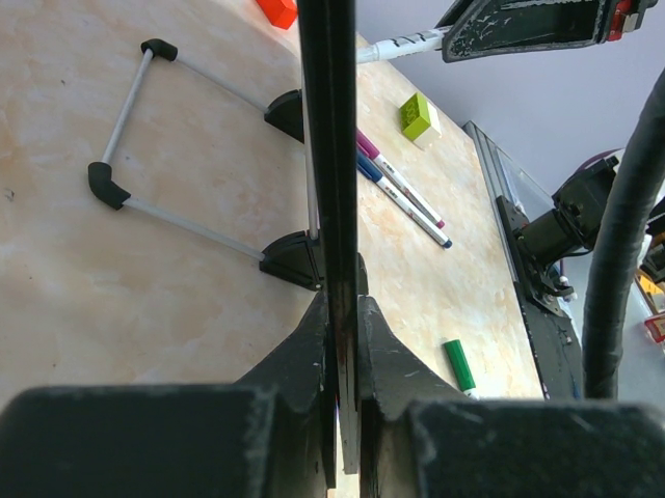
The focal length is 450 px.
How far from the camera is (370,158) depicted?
45.0cm

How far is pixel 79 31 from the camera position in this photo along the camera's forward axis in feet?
0.913

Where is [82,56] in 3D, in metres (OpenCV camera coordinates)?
(-0.148, -0.114, 0.268)

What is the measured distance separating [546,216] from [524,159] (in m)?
0.337

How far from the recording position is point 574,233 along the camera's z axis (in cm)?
53.8

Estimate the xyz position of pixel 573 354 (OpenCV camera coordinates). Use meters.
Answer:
(0.285, 0.125, 0.520)

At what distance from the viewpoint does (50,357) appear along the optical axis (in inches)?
6.79

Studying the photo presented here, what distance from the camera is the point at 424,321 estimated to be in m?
0.359

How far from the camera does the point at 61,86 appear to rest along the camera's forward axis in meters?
0.246

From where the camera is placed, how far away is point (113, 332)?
19.3cm

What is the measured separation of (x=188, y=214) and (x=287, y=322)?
83mm

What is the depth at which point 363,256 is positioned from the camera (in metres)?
0.350

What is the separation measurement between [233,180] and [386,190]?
0.181m

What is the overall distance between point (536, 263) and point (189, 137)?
0.470 metres

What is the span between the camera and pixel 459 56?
249mm

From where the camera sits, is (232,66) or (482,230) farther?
(482,230)

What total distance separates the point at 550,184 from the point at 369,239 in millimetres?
680

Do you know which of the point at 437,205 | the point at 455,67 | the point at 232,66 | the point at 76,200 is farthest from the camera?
the point at 455,67

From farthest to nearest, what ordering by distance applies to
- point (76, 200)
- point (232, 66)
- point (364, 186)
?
point (364, 186)
point (232, 66)
point (76, 200)

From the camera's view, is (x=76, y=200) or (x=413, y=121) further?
(x=413, y=121)

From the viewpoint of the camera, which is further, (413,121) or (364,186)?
(413,121)

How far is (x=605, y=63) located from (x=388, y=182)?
21.86 inches

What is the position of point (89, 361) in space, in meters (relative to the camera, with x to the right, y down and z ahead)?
(-0.096, 0.045, 0.181)
